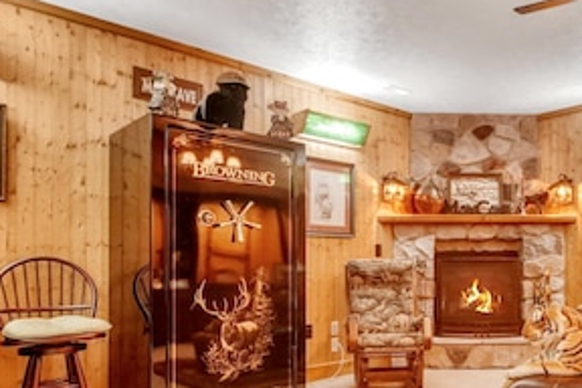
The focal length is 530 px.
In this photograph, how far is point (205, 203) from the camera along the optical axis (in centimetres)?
370

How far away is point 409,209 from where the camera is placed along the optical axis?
5.68m

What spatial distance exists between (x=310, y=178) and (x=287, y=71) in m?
0.96

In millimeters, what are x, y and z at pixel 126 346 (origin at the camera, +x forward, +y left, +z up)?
(4158, 1132, -1130)

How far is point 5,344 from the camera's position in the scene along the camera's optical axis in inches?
128

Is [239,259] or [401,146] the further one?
[401,146]

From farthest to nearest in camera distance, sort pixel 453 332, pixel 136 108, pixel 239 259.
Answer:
1. pixel 453 332
2. pixel 136 108
3. pixel 239 259

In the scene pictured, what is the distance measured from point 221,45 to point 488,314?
360 centimetres

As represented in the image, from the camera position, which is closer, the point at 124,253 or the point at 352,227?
the point at 124,253

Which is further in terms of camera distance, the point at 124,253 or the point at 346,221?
the point at 346,221

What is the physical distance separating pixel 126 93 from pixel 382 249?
8.96 feet

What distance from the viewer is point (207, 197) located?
371cm

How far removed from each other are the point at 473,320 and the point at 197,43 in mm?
3654

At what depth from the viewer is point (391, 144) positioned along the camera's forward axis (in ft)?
19.1

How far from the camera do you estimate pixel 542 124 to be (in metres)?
5.66

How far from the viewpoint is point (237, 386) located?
12.0ft

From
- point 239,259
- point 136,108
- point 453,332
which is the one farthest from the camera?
point 453,332

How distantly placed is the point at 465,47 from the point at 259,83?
1.84 m

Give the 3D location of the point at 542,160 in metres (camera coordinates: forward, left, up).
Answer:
(5.59, -2.81, 0.40)

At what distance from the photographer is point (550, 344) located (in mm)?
2615

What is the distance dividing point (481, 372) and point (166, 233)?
10.5 ft

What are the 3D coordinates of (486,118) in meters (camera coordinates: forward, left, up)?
(5.84, -2.21, 0.87)

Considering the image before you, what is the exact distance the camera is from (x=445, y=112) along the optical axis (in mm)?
5887
